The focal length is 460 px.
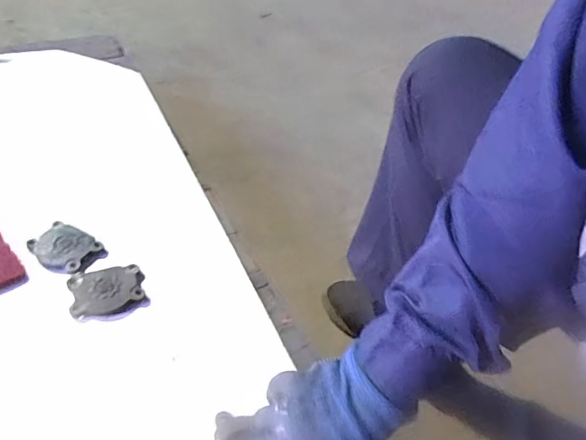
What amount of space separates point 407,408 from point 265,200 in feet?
2.041

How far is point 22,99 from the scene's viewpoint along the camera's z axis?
94.3cm

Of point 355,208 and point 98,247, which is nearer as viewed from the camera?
point 98,247

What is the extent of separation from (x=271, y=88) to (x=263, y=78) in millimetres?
73

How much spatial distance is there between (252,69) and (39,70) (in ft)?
1.783

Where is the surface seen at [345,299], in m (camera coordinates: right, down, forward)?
(0.084, 0.127, 0.742)

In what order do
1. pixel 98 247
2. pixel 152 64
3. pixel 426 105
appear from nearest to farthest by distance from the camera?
pixel 426 105, pixel 98 247, pixel 152 64

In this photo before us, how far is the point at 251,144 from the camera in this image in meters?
1.029

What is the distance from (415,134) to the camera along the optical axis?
41.2 cm

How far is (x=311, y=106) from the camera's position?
1.130 m

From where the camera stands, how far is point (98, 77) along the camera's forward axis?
3.266 feet

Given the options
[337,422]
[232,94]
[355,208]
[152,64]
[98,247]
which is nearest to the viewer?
[337,422]

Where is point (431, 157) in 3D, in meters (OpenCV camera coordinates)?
(0.125, -0.056, 0.416)

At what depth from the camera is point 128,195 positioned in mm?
870

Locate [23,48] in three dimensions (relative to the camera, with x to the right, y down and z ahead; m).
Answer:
(-0.609, -0.388, 1.043)

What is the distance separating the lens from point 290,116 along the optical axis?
3.634ft

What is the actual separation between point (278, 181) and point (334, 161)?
137mm

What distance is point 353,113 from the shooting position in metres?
1.111

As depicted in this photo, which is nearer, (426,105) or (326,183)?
(426,105)

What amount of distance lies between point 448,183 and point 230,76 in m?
0.923

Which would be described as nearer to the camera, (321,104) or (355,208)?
(355,208)

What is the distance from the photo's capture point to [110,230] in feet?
2.830

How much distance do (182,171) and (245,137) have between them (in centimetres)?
32.5
